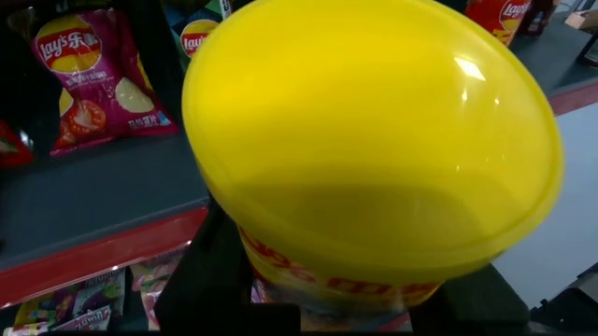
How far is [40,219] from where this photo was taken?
345 millimetres

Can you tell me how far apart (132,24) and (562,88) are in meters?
0.717

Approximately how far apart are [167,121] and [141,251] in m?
0.196

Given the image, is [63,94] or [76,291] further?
[76,291]

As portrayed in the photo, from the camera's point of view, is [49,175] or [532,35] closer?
[49,175]

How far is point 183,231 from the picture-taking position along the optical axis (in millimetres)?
346

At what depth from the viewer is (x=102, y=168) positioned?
0.403 metres

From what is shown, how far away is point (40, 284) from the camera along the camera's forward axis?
1.045 feet

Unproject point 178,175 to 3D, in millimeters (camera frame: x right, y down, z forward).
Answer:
(-155, 2, 387)

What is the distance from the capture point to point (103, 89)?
403 millimetres

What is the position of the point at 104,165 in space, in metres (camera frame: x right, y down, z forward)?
(-0.265, -0.012, 0.407)

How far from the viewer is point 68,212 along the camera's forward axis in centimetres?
35.1

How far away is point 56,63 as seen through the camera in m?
0.384

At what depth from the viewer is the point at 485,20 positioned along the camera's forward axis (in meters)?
0.394

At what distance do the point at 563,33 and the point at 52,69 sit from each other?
980mm

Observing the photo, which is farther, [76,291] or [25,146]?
[76,291]

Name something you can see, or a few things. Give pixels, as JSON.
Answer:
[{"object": "held can", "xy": [375, 140]}]

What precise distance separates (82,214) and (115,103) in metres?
0.156
